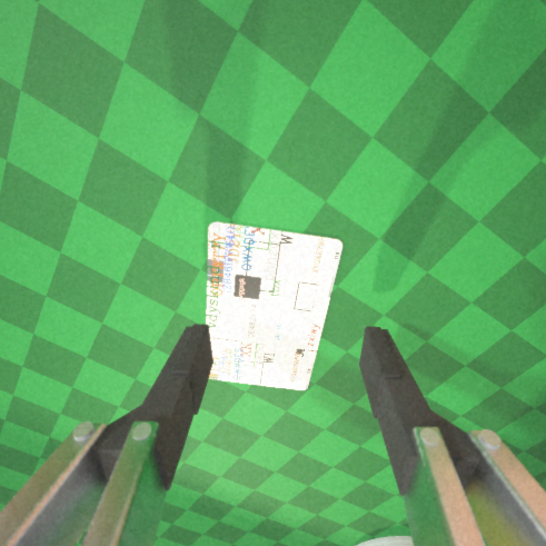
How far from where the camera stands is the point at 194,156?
0.114 m

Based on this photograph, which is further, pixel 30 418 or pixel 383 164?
pixel 30 418

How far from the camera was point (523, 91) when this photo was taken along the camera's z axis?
0.320 feet

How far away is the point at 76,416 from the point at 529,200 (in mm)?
248

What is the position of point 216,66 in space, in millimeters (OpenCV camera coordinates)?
(-18, -65, 101)

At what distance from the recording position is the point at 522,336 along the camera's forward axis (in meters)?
0.140

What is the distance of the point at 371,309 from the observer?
0.454ft

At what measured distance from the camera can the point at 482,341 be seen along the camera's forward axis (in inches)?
5.62

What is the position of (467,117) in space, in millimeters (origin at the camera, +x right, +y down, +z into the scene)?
(64, -51, 102)

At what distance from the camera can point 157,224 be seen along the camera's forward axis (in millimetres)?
127

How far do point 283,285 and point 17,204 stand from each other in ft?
0.360

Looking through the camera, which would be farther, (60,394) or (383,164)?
(60,394)

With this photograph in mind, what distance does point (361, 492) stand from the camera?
20.6cm

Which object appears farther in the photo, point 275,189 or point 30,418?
point 30,418

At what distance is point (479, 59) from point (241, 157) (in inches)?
3.15

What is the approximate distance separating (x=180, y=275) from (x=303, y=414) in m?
0.103

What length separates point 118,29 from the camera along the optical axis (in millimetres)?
98
